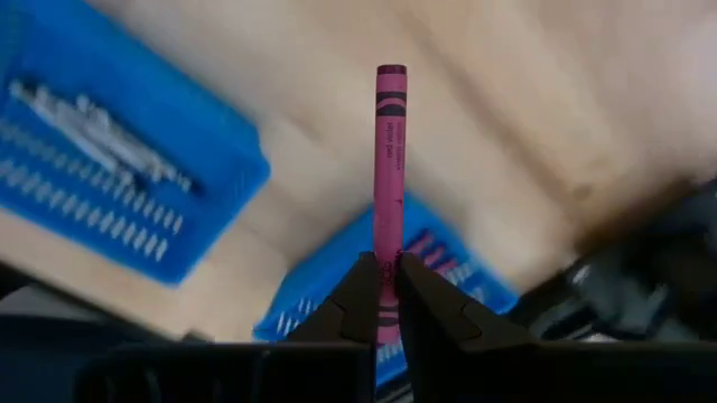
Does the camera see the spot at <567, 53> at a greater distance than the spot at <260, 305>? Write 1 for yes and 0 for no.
0

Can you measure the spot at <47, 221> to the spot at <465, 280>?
10.3 inches

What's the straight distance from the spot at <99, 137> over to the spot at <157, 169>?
1.5 inches

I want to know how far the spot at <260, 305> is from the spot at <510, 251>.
8.6 inches

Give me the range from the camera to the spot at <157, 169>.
9.2 inches

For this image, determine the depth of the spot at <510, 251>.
11.6 inches

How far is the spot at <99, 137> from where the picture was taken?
8.7 inches

